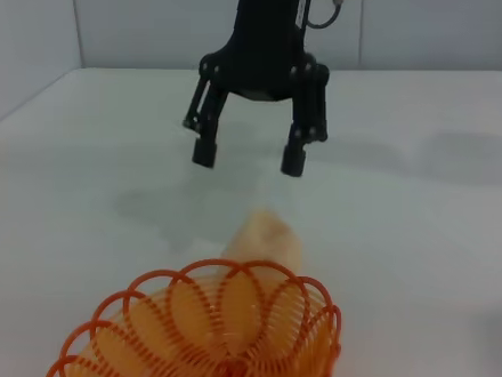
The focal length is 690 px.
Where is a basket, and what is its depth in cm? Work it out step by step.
Location: (199, 370)
Edge pixels: (56, 363), (334, 363)
Apparent span = 334 - 56 = 278 px
Physical span ≈ 14.8 cm
Depth = focal length · physical span / apparent span = 690 · 14.8 / 278 = 36.7 cm
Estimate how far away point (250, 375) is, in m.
0.381
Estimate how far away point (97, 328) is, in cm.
37.9
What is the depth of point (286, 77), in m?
0.455
